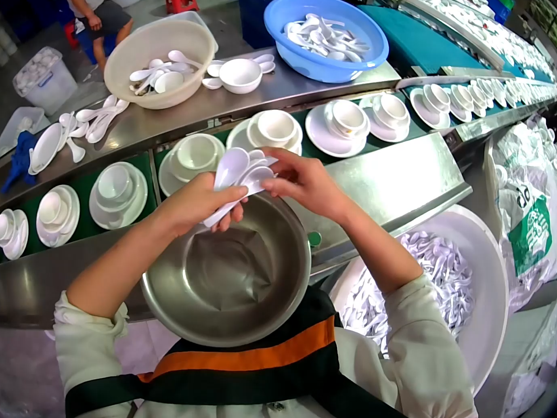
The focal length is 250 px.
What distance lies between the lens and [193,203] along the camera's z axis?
11.24 inches

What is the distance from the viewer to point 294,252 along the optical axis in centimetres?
37.2

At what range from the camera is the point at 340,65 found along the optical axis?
53.6 centimetres

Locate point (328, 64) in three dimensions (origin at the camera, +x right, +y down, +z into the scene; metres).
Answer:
(0.135, -0.345, 0.525)

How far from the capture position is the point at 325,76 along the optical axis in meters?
0.569

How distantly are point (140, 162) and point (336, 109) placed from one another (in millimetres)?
473

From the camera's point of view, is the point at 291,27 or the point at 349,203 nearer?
the point at 349,203

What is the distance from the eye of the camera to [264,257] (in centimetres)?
44.4

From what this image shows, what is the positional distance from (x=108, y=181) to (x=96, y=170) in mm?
108

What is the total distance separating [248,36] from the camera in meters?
1.704

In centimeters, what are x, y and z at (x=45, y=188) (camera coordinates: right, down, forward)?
(-63.0, -4.4, 45.2)

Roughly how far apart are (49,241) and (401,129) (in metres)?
0.947

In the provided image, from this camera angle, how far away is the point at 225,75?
51.5 centimetres

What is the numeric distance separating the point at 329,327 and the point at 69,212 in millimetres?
567

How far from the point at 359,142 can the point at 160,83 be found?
492 millimetres

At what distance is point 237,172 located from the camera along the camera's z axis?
12.69 inches

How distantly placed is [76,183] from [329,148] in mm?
649

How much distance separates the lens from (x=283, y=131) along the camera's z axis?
54.2 centimetres

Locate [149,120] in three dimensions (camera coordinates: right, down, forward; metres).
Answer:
(-0.305, -0.213, 0.513)
